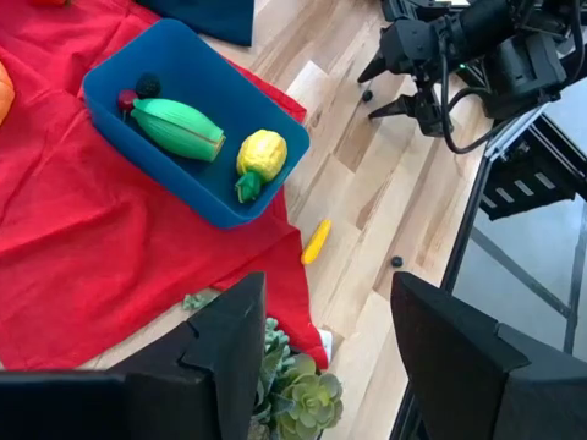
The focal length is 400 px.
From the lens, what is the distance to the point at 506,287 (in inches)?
75.73

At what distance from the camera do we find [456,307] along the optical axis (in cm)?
8.1

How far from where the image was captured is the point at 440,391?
0.077 meters

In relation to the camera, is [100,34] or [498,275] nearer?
[100,34]

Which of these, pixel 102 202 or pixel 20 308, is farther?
pixel 102 202

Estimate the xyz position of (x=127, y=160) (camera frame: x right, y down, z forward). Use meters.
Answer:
(-0.158, -0.057, 0.381)

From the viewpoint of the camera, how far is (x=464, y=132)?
65.3 cm

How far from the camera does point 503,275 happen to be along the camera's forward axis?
1932mm

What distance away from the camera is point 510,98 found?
1.389 ft

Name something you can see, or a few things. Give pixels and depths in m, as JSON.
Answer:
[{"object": "green vegetable", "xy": [182, 127], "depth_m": 0.380}, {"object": "yellow fruit", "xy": [261, 155], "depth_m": 0.406}]

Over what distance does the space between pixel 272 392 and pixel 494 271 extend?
188.5 centimetres

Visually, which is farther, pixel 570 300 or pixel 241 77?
pixel 570 300

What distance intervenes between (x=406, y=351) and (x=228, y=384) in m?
0.046

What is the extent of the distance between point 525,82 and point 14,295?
522 millimetres

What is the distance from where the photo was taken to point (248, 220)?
0.359 meters

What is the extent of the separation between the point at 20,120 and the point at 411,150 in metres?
0.477

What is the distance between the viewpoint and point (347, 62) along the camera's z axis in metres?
0.573

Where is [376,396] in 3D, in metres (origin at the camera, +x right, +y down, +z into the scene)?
(0.096, 0.204, 0.453)
